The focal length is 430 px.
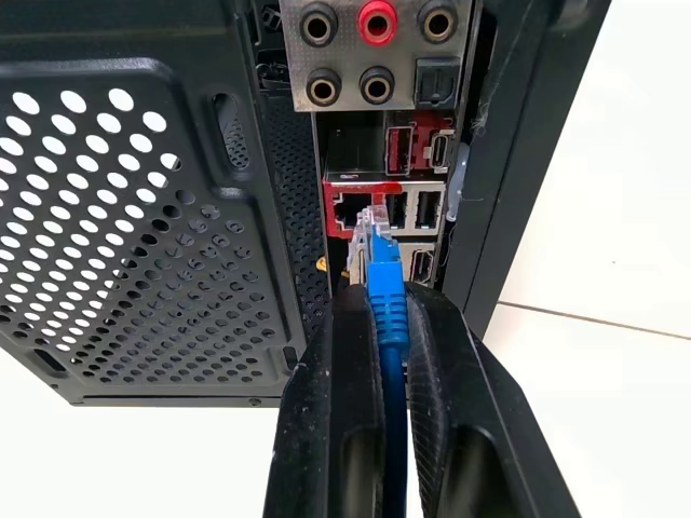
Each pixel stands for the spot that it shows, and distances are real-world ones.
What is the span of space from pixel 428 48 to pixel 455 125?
21mm

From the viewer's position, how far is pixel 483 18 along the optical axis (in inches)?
3.53

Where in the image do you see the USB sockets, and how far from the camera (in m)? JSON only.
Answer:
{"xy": [416, 207], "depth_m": 0.123}

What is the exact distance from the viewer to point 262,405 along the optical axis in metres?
0.20

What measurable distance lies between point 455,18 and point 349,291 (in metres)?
0.06

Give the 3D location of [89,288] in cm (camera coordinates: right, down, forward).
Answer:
(-8.7, 1.1, 14.7)

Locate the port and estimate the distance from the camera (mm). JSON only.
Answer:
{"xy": [349, 209], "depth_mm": 127}

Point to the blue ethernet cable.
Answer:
(387, 297)

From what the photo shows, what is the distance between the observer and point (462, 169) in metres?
0.11

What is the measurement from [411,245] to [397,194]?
0.060 ft

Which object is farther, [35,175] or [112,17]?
[35,175]

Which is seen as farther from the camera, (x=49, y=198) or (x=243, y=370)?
(x=243, y=370)

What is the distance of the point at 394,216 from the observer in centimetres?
12.8

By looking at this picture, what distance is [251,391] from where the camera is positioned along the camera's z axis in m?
0.19

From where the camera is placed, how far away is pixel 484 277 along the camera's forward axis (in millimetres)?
135

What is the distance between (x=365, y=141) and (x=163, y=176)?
0.06 meters

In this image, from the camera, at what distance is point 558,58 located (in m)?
0.09

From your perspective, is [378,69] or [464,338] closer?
[464,338]

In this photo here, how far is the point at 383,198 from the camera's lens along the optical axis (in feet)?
0.40

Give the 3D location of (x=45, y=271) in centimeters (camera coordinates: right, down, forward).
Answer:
(-9.8, 0.4, 14.0)
